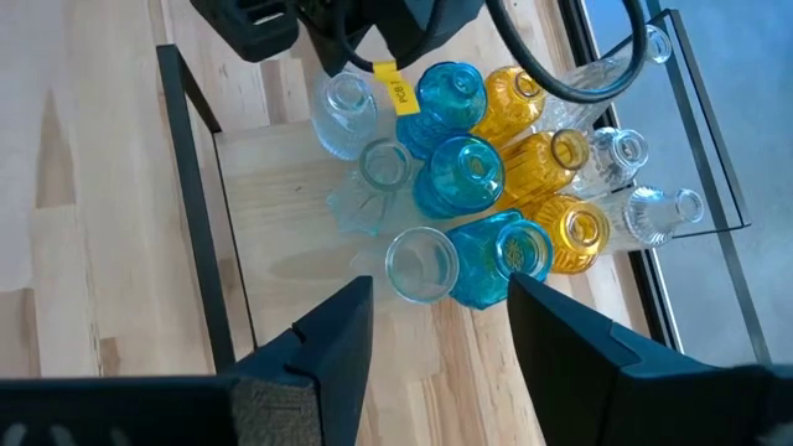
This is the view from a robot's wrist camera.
The board at (279, 273) is at a depth of 36.0 cm.
To reach the board at (279, 273), the hand has to go left.
